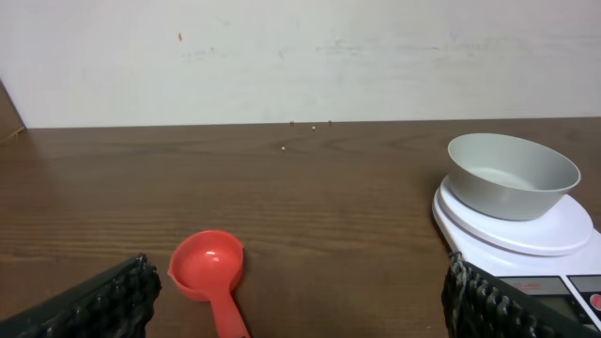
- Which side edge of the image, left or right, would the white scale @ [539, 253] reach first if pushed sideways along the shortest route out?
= right
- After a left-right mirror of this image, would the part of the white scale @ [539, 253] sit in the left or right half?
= left
